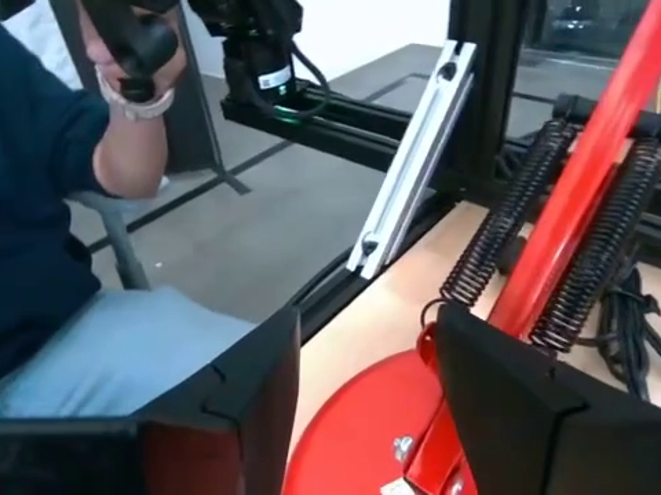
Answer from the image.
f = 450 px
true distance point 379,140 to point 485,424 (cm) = 31.3
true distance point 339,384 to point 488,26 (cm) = 20.8
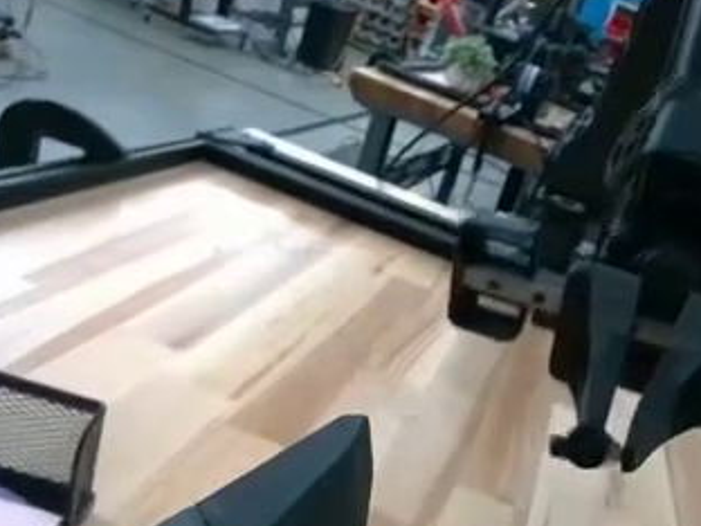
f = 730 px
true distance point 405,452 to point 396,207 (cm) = 42.7
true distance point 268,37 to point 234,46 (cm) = 27.3
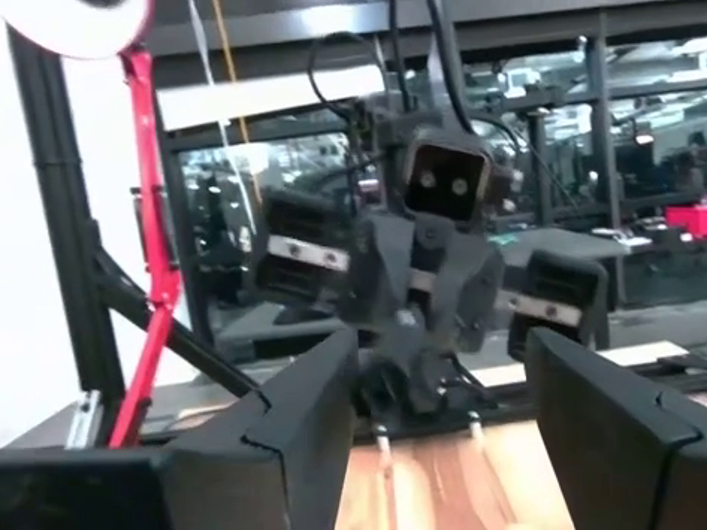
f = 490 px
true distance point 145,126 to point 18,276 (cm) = 206.5
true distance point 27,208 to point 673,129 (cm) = 384.4
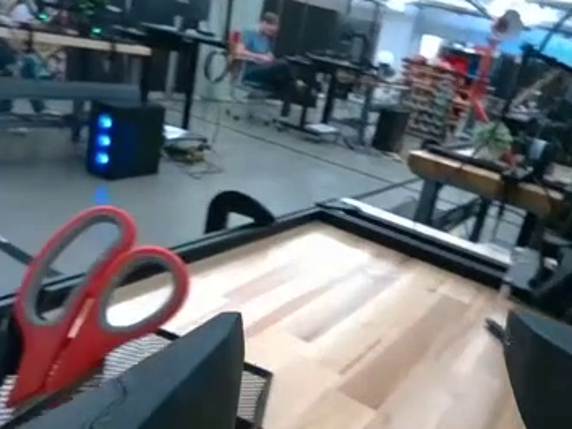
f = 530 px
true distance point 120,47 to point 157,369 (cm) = 396.1
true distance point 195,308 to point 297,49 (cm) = 506.6
